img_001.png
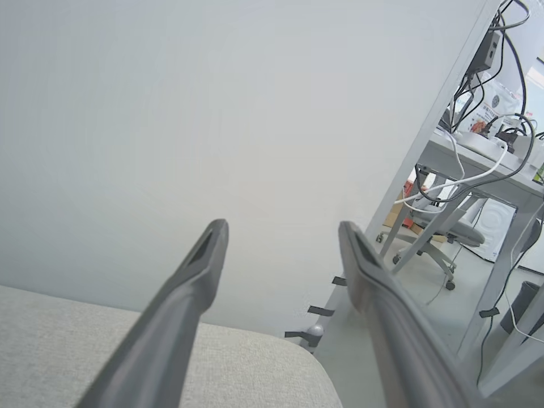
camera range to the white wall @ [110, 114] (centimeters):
46.1
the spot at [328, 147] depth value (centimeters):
52.3
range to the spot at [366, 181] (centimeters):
55.8
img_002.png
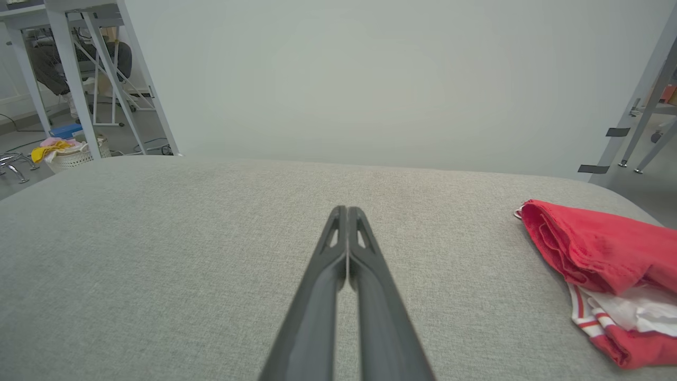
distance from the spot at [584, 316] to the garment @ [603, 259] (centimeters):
5.0
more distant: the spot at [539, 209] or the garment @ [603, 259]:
spot at [539, 209]
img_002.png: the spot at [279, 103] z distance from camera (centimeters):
68.7
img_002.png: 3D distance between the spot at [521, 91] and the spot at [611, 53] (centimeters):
16.6
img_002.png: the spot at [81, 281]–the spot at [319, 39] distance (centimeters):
58.6
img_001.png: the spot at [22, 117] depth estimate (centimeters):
44.8
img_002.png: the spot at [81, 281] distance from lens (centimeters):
25.9
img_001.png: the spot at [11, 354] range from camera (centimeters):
26.4
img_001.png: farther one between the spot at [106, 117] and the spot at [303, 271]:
spot at [303, 271]
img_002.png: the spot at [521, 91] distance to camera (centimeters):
54.4
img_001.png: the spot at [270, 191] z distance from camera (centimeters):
53.8
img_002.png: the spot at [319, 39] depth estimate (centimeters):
58.0
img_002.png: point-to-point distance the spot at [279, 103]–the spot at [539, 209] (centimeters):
60.8
